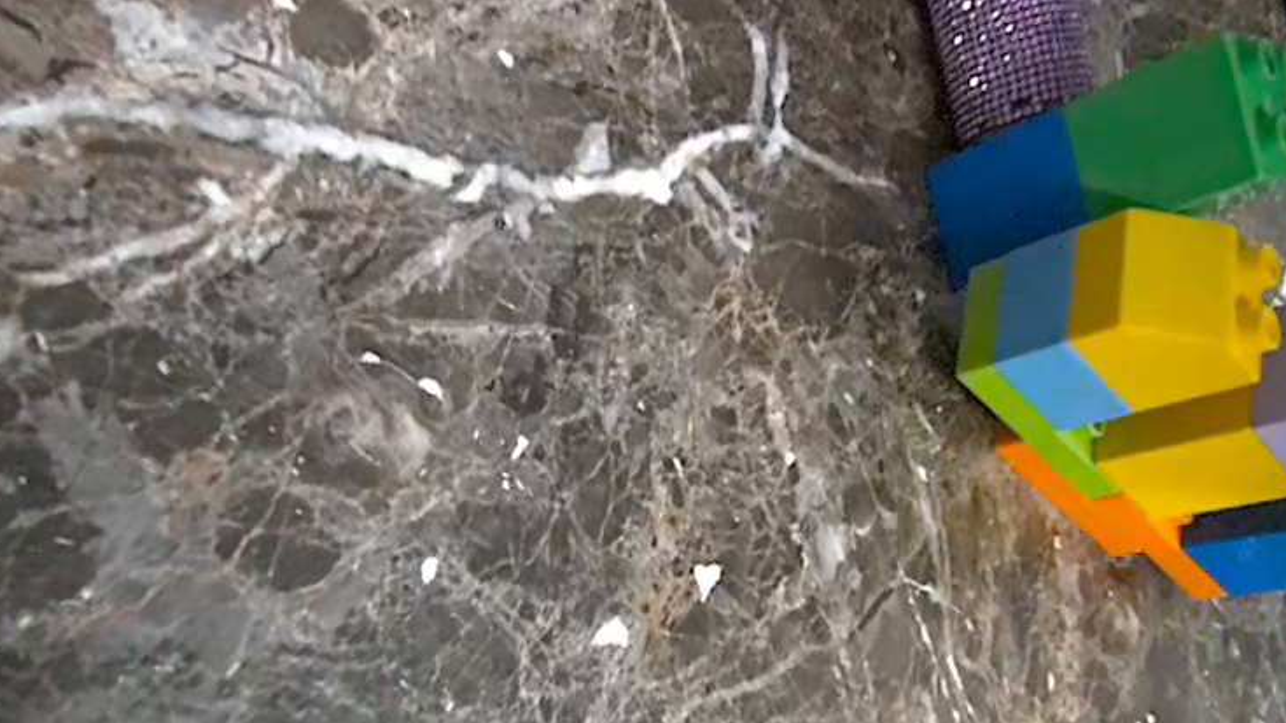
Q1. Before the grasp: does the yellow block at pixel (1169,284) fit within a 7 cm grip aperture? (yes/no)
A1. Yes.

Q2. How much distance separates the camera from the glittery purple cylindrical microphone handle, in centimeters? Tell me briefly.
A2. Around 30.7 cm.

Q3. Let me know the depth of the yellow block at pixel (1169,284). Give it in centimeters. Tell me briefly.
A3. 26.3 cm from the camera.

